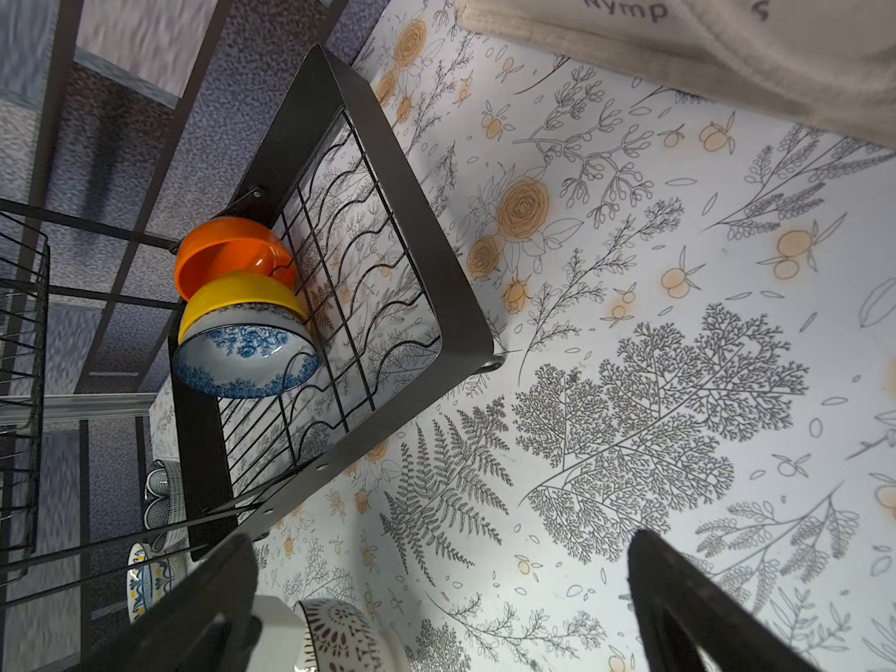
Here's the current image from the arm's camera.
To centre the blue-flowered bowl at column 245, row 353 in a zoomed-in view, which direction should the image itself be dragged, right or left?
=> right
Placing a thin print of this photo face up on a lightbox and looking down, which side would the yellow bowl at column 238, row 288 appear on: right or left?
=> left
